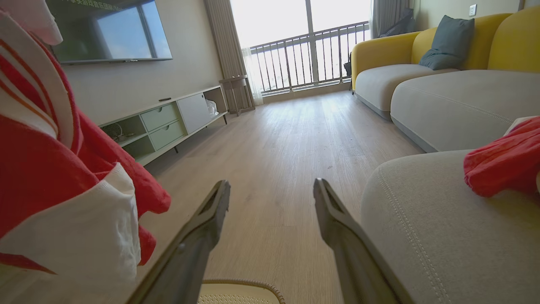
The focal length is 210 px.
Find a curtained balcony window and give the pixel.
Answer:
(303, 42)

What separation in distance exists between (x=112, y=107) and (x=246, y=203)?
1421 mm

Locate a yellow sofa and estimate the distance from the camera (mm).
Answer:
(400, 55), 2274 mm

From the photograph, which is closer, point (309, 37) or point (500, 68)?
point (500, 68)

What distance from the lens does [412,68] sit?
169.1cm

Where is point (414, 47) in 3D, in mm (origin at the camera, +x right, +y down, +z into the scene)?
(1533, -1102, 2158)

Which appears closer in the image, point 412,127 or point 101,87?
point 412,127

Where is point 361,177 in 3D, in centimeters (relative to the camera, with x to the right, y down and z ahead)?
(47.3, 13.3, 106.4)

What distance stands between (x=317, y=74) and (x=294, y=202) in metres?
3.116

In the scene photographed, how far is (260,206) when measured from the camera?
1014 millimetres

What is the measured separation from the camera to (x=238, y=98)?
136.28 inches

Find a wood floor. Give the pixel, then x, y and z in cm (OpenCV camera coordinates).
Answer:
(287, 139), at (16.1, -10.6, 181.3)

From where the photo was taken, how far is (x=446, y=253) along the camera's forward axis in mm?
249

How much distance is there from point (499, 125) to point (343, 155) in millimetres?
769

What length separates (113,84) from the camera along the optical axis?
5.478 ft

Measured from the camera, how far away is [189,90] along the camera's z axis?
262.5 cm

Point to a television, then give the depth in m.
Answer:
(109, 33), 1.577 m

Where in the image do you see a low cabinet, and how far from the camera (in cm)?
[168, 122], 176.1 cm

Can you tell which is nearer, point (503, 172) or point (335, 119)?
point (503, 172)

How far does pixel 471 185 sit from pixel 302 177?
2.963ft

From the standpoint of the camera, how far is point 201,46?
3020 millimetres

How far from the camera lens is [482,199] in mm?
286
